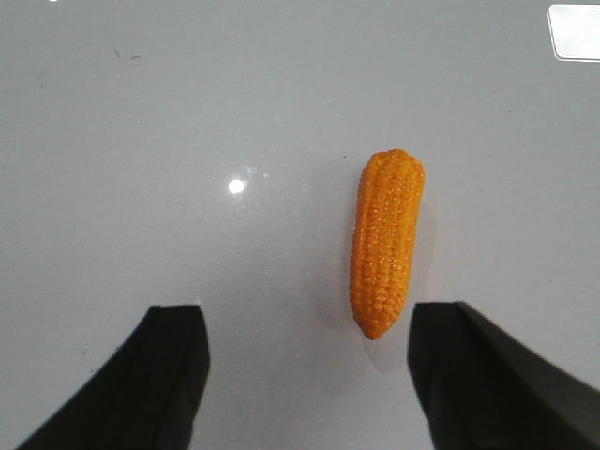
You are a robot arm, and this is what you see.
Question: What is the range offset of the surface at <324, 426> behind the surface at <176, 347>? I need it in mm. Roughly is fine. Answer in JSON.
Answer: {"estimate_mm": 202}

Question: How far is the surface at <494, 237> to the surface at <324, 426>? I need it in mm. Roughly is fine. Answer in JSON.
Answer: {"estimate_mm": 180}

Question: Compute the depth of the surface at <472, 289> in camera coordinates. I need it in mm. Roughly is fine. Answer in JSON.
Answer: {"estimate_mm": 326}

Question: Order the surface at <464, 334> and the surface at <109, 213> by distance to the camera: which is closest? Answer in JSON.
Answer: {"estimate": "surface at <464, 334>"}

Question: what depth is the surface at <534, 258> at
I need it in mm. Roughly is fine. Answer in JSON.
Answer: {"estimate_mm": 333}

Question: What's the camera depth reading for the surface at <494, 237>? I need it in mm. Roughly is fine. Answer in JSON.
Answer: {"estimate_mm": 342}

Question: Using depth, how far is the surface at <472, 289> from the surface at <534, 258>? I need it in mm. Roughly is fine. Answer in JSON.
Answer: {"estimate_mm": 52}

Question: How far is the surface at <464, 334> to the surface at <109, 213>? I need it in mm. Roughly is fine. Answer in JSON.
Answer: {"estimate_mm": 336}

